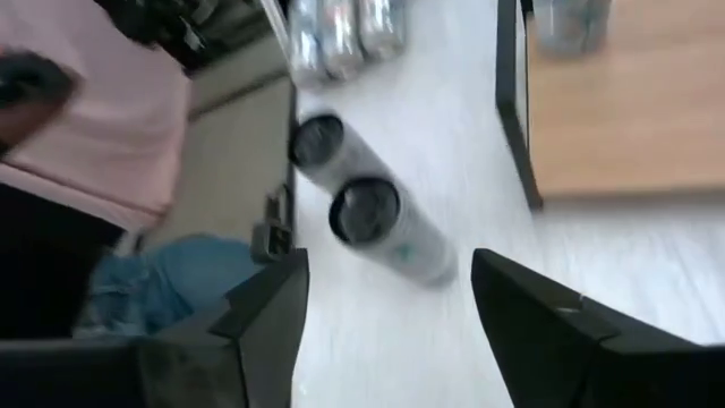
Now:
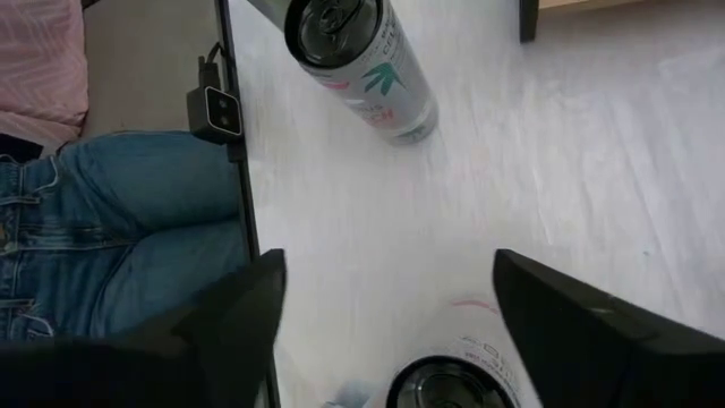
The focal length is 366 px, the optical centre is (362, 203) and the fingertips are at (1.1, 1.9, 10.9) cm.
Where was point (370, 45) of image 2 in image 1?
[392, 230]
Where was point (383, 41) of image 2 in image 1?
[402, 225]
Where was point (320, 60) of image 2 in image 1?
[355, 237]
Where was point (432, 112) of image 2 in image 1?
[451, 260]
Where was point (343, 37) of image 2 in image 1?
[373, 223]
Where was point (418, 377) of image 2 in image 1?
out of view
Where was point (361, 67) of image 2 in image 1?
[385, 244]
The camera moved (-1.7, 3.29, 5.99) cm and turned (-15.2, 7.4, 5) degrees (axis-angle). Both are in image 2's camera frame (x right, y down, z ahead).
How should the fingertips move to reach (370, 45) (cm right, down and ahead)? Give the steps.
Match in image 1: (392, 230)
Lens distortion: small
With the camera's turn undone = (392, 230) rotated by (15.2, -7.4, -5) degrees = (342, 131)
Shift in y = 131 - 45 = 86 px
Pixels from centre = 131 - 203 = -72 px
Depth = (focal length · move down - pixels from centre · move ahead) / shift = (366 · 3.29 - (-72) · 5.99) / 86 = (1204.14 - (-431.28)) / 86 = 1635.42 / 86 = 19.0 cm
Right of the camera = (x - centre x) · depth / focal length = (370 - 362) · 19.0 / 366 = 0.4 cm
Down from the camera = (y - centre y) · depth / focal length = (45 - 203) · 19.0 / 366 = -8.2 cm
Offset = (right, down, depth) - fingertips = (0.4, -8.2, 19.0) - (1.1, 1.9, 10.9) = (-0.7, -10.1, 8.1) cm
Would the fingertips close on that exact spot? no
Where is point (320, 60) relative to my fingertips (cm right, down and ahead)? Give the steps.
Match in image 1: (355, 237)
Lens distortion: small
With the camera's turn undone = (355, 237) rotated by (15.2, -7.4, -5) degrees = (306, 142)
Shift in y = 142 - 60 = 82 px
Pixels from centre = 142 - 203 = -61 px
Depth = (focal length · move down - pixels from centre · move ahead) / shift = (366 · 3.29 - (-61) · 5.99) / 82 = (1204.14 - (-365.39)) / 82 = 1569.53 / 82 = 19.1 cm
Right of the camera = (x - centre x) · depth / focal length = (320 - 362) · 19.1 / 366 = -2.2 cm
Down from the camera = (y - centre y) · depth / focal length = (60 - 203) · 19.1 / 366 = -7.5 cm
Offset = (right, down, depth) - fingertips = (-2.2, -7.5, 19.1) - (1.1, 1.9, 10.9) = (-3.3, -9.4, 8.2) cm
Would the fingertips close on that exact spot? no
